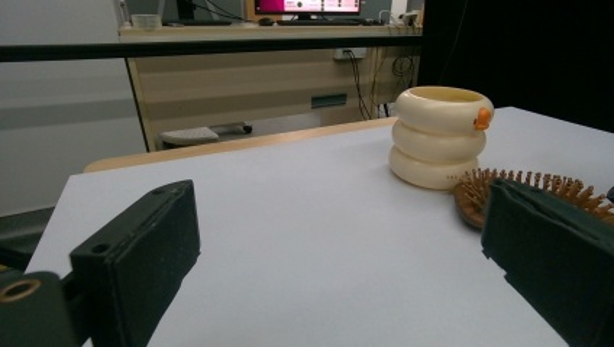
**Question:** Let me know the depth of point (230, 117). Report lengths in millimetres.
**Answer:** Approximately 1515 millimeters

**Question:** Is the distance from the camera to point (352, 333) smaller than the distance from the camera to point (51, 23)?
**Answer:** Yes

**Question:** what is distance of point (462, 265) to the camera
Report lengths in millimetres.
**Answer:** Approximately 250 millimeters

